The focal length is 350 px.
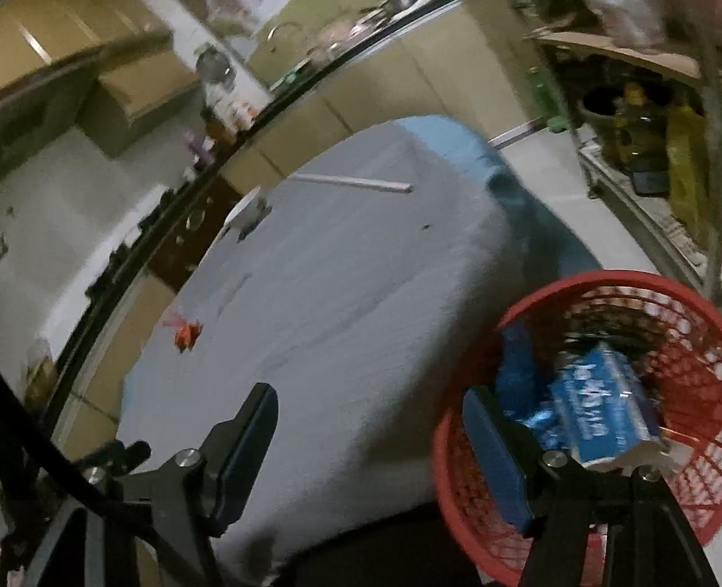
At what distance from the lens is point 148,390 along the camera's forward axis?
57.6 cm

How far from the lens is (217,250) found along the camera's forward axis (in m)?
0.893

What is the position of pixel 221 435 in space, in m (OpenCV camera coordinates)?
(-0.039, 0.039, 0.086)

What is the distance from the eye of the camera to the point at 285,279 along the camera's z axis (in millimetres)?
471

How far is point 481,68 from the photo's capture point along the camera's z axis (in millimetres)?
1231

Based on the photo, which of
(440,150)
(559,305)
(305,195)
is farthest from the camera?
(305,195)

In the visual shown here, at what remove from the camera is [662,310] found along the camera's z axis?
198 mm

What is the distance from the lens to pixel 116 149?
4.482 ft

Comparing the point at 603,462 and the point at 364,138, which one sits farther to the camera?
the point at 364,138

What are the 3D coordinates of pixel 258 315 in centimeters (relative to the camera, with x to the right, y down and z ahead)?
(-13.7, 3.0, 45.4)

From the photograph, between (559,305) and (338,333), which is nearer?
(559,305)

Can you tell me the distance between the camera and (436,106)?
4.545ft

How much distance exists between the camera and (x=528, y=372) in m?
0.246

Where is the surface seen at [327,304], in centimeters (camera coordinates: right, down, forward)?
(-3.5, 1.1, 35.9)

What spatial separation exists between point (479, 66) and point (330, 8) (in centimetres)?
99.8

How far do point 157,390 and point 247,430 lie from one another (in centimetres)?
58.5

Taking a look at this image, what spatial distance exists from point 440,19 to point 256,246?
1263mm

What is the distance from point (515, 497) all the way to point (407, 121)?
2.172 ft

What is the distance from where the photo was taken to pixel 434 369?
238mm

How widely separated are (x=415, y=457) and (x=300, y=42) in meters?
2.206

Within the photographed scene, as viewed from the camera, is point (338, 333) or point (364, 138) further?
point (364, 138)

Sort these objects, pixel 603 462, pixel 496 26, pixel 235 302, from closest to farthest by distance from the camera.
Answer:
pixel 603 462 → pixel 235 302 → pixel 496 26

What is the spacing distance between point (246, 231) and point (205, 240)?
15.71 inches
